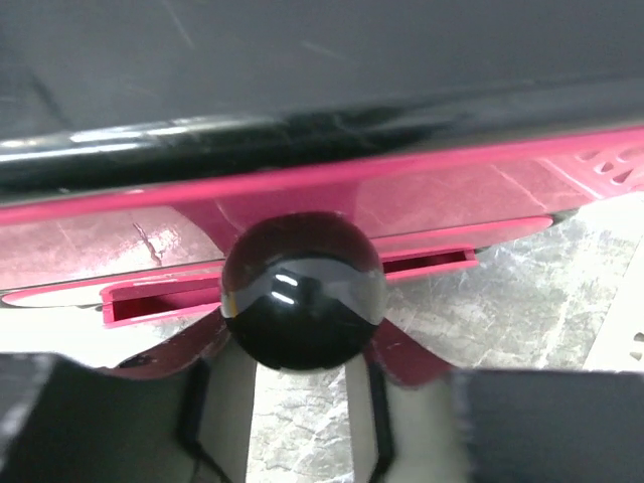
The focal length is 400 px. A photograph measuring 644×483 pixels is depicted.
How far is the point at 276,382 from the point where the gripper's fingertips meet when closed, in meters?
0.089

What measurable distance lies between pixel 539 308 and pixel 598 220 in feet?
0.230

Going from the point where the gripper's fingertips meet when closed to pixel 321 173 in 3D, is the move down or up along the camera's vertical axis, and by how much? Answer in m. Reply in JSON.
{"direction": "up", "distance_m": 0.027}

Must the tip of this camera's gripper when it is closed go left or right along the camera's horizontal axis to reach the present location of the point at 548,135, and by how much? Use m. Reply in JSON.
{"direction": "right", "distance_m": 0.039}

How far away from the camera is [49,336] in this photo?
21.2 cm

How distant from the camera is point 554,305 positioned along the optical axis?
9.13 inches

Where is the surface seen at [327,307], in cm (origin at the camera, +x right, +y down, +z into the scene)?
(0.1, 1.2, 7.2)

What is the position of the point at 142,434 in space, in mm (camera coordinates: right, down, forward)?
(-25, 27, 54)

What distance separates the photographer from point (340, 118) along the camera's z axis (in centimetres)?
4.9

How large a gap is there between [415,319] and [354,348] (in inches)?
6.12

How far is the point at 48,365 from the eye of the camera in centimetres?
3.7

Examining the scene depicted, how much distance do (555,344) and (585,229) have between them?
0.244 feet

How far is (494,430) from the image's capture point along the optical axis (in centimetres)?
3.0

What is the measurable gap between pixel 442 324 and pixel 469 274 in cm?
3.5

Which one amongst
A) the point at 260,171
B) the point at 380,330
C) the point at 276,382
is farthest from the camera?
the point at 276,382

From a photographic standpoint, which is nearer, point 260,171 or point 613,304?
point 260,171

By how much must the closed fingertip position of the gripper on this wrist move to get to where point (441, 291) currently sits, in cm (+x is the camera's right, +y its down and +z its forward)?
(7.6, 1.0, 8.1)

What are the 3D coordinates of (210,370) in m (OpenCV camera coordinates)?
(-0.021, 0.024, 0.075)

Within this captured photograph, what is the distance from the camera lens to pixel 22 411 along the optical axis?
3.3 centimetres

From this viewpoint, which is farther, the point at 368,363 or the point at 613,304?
the point at 613,304

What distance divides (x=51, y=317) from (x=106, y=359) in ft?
0.127

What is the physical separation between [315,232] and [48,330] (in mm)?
207

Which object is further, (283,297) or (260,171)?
(283,297)

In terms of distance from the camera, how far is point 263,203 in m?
0.069

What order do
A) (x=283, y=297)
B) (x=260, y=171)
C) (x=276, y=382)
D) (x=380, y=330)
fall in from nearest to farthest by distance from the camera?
(x=260, y=171)
(x=283, y=297)
(x=380, y=330)
(x=276, y=382)

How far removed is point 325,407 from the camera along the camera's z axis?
213 mm

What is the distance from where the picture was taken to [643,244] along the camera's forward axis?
9.50 inches
